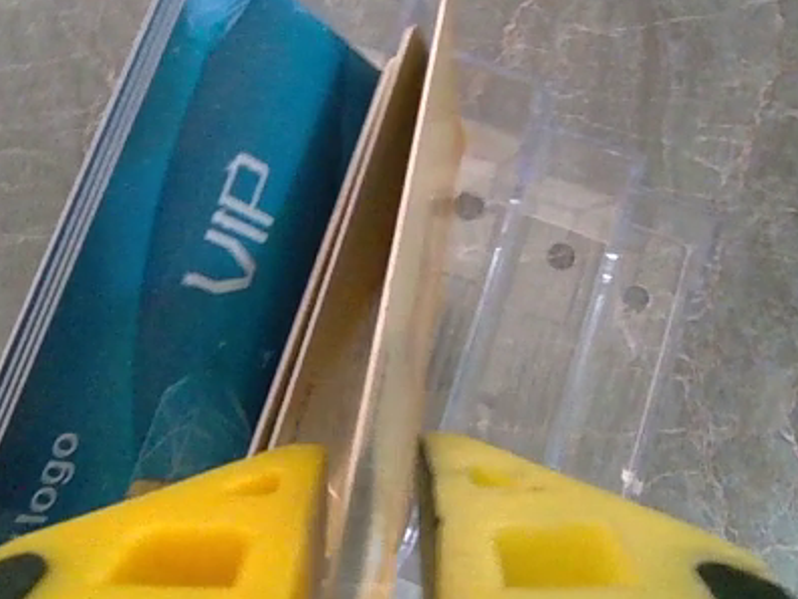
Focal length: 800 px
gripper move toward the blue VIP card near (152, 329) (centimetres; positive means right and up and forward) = -2.9, +0.7, +1.9
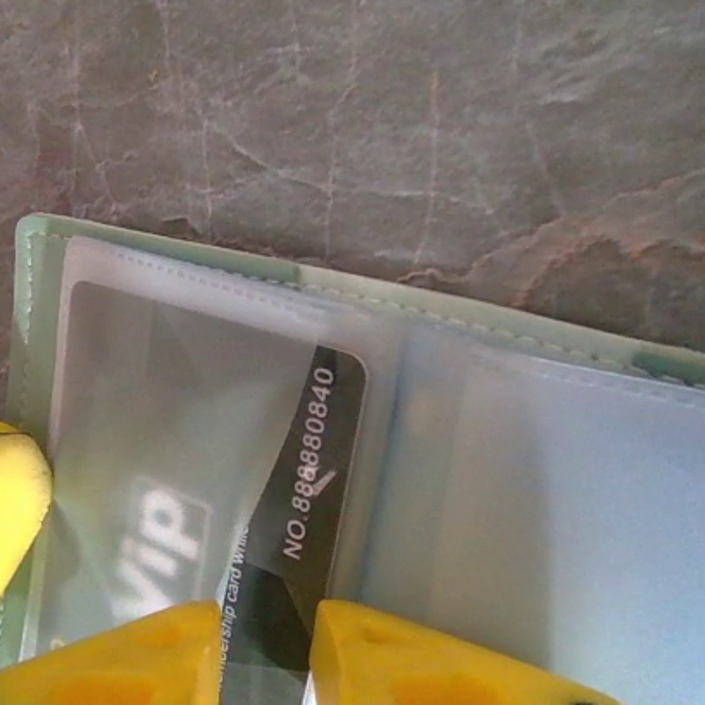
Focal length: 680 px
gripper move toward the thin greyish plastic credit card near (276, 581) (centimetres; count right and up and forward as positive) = +0.0, +0.3, +0.7
